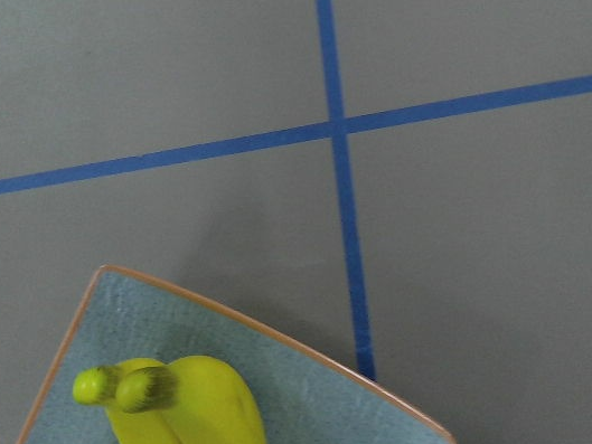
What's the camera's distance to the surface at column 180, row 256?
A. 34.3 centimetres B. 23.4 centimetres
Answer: A
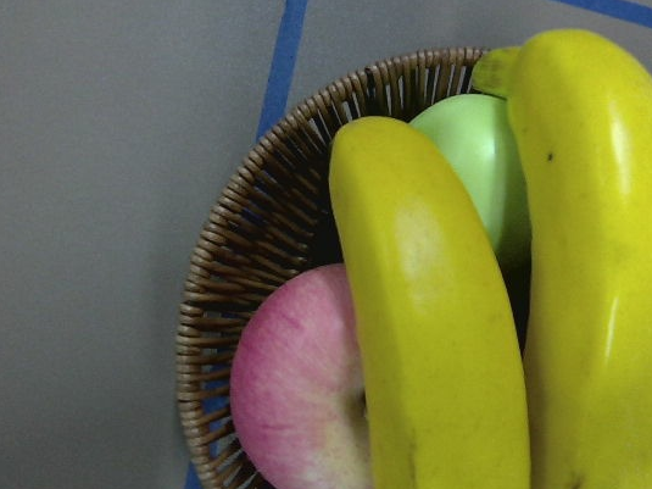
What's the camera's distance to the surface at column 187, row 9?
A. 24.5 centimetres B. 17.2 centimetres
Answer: A
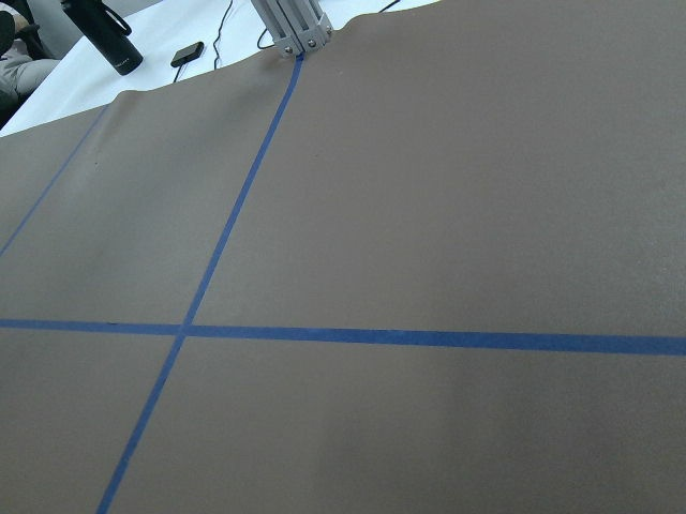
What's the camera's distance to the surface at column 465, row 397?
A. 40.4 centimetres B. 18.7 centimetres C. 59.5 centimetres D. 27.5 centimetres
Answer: D
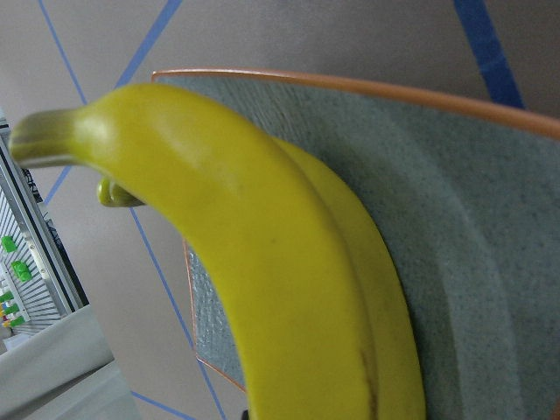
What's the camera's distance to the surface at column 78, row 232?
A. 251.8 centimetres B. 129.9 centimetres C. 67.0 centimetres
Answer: C
